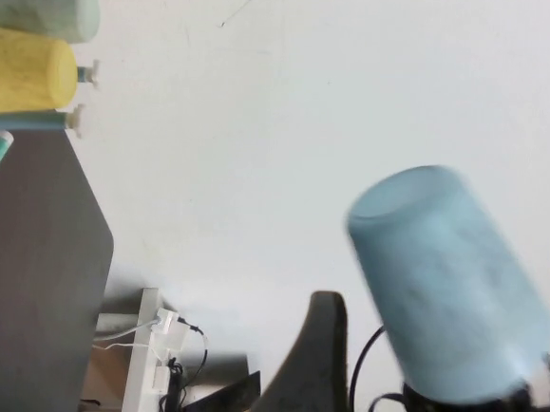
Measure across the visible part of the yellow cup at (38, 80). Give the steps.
Real size ≈ 6.5 cm
Endpoints: (38, 35), (38, 109)
Size in the image = 109 − 35 = 74 px
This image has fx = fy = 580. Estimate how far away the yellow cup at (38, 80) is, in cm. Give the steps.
Depth = focal length × real size ÷ size in the image = 580 × 6.5 ÷ 74 = 50.9 cm
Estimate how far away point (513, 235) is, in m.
1.04
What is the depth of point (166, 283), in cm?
119.6
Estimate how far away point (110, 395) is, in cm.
142.4
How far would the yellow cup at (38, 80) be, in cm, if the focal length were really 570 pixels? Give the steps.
Depth = focal length × real size ÷ size in the image = 570 × 6.5 ÷ 74 = 50.1 cm
